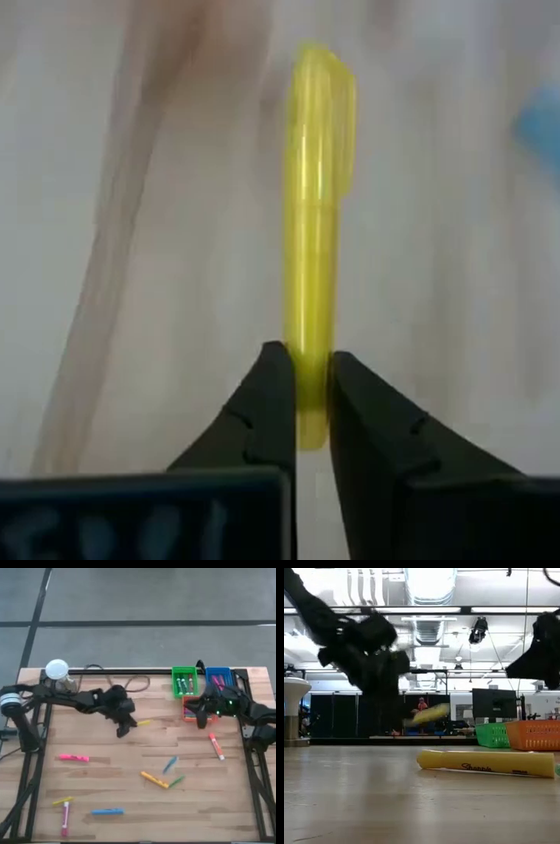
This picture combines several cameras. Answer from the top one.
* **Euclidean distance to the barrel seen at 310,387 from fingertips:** 1.2 cm.
